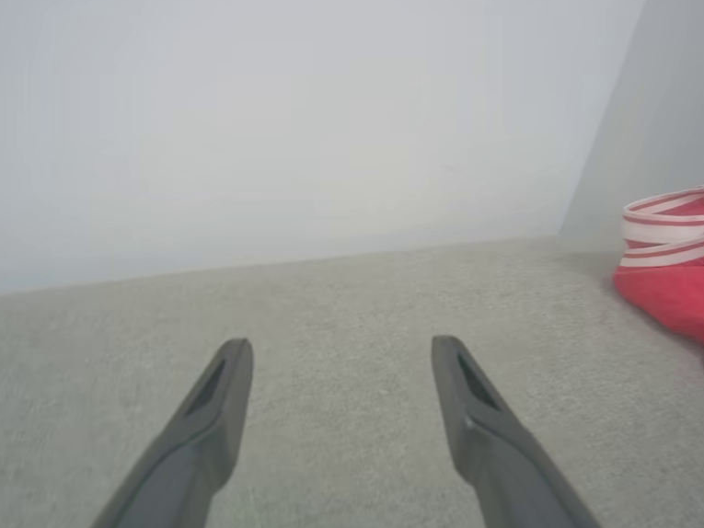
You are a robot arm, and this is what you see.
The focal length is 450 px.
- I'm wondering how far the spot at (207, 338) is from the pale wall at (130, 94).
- 0.284 m
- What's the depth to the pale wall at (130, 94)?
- 0.436 m
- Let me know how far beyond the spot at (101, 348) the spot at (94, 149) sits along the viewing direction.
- 0.168 m
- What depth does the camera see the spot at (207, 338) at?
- 0.292 m
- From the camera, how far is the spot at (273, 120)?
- 0.502 m
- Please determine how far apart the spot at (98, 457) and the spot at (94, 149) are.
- 0.342 m
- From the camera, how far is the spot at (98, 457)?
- 0.212 m
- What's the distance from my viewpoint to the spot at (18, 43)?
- 0.383 m
